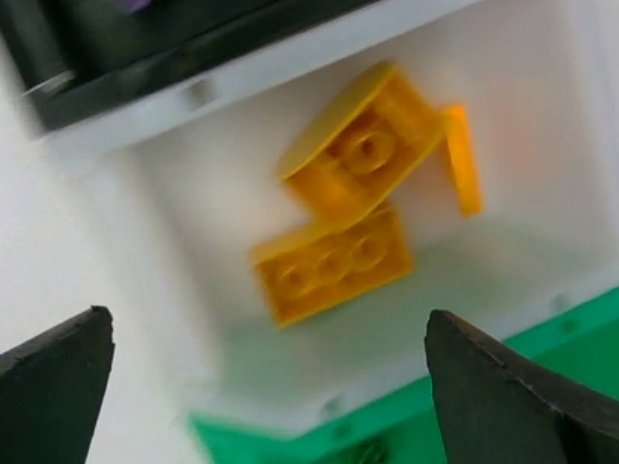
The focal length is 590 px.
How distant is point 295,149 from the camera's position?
0.238m

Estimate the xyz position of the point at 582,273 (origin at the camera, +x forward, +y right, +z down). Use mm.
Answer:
(213, 97, 15)

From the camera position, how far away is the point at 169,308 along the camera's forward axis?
214 millimetres

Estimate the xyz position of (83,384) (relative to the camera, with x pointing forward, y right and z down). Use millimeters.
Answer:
(127, -50, 34)

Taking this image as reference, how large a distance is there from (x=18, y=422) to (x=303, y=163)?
13.7 cm

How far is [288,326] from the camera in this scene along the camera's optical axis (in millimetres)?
251

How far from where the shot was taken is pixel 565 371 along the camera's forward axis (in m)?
0.275

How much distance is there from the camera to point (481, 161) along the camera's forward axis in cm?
27.0

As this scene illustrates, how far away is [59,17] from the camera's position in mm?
197

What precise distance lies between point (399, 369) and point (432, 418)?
0.370 ft

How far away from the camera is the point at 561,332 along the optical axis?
0.695 feet

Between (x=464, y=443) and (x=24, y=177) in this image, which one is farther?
(x=24, y=177)

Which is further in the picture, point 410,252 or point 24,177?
point 410,252

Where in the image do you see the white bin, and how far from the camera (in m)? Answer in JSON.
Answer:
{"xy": [532, 116], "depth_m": 0.223}

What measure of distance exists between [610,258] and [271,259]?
0.413 ft

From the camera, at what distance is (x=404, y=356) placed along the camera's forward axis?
0.671ft

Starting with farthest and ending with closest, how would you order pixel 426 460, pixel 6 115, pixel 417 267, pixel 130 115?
pixel 426 460 → pixel 417 267 → pixel 6 115 → pixel 130 115

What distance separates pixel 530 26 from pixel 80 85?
0.477ft
